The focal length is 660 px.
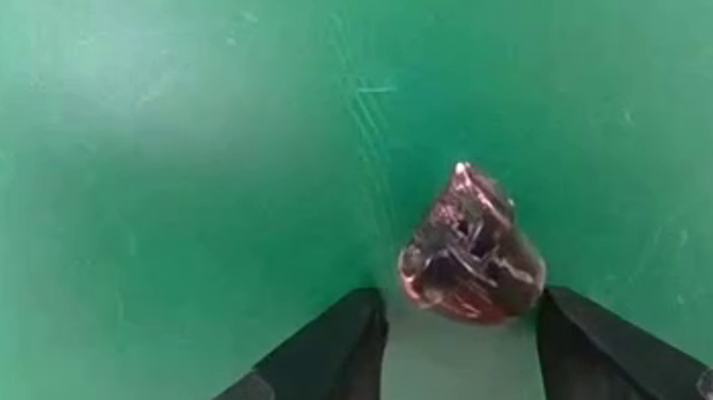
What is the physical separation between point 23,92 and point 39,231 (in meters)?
0.020

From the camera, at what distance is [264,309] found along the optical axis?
102mm

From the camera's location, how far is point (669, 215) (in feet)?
0.333

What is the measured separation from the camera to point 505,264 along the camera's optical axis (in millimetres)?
98

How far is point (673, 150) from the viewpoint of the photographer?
0.100m

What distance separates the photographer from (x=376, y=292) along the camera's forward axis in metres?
0.102

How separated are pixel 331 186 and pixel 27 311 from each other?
49mm

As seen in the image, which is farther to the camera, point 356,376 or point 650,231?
point 650,231

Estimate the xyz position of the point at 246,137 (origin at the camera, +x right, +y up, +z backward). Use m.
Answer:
(-0.016, 0.009, -0.097)

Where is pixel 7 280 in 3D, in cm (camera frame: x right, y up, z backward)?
(-5.1, -1.2, -9.9)

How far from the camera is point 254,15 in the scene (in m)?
0.094

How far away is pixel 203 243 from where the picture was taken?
10.0cm

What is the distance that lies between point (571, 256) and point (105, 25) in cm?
7.6

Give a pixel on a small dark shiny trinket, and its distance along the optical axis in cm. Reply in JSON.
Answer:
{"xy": [470, 247], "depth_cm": 9.7}

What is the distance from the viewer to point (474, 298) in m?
0.100

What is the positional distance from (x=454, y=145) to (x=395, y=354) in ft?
0.111
